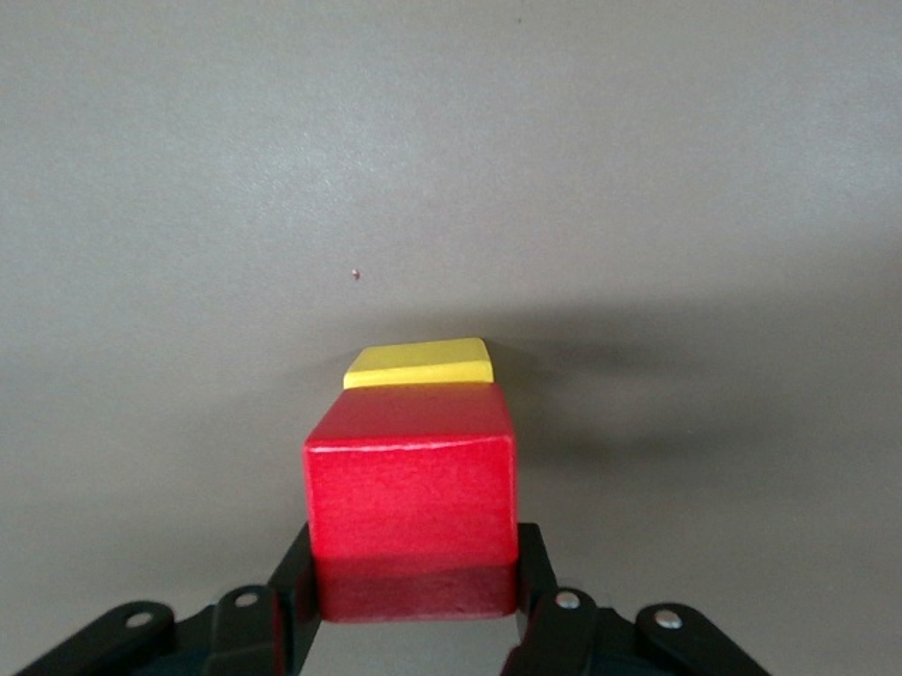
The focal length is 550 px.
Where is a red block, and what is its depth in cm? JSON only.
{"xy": [412, 500], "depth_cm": 12.7}
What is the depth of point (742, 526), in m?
0.237
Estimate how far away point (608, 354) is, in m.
0.221
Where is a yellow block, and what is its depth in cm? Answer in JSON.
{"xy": [420, 362], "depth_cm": 18.4}
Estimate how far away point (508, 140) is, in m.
0.205
